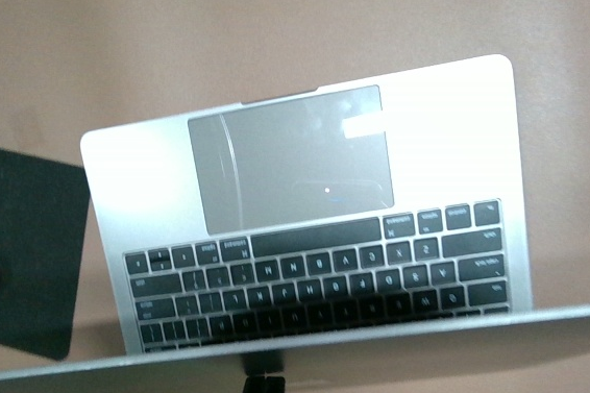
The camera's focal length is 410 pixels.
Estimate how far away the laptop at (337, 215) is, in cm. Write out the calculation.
Physical size: about 30.3 cm
Edges: (106, 258), (522, 182)
Size in pixels = sqrt((522 - 106)^2 + (258 - 182)^2) = 423 px
Depth = focal length * physical size / size in pixels = 410 * 30.3 / 423 = 29.4 cm
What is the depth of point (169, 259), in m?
0.30
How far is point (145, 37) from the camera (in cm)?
28.9
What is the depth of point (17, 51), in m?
0.30
